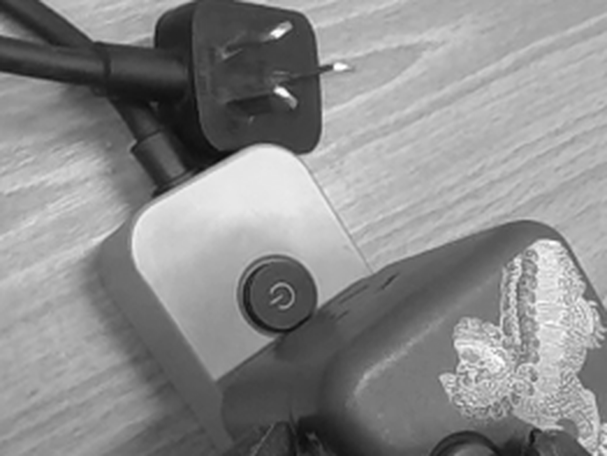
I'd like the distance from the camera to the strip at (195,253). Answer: 19.4 centimetres, roughly.
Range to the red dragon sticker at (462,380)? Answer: About 14.0 centimetres from the camera.
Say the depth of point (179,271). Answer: It's 19.2 centimetres away.
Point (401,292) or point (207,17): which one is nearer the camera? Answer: Point (401,292) is in front.
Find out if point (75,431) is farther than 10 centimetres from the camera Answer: Yep
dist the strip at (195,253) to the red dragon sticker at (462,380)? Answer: Around 7.4 centimetres.
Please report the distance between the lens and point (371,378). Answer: It's roughly 13.5 centimetres from the lens.
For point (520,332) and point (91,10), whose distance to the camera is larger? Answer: Point (91,10) is the farther one.
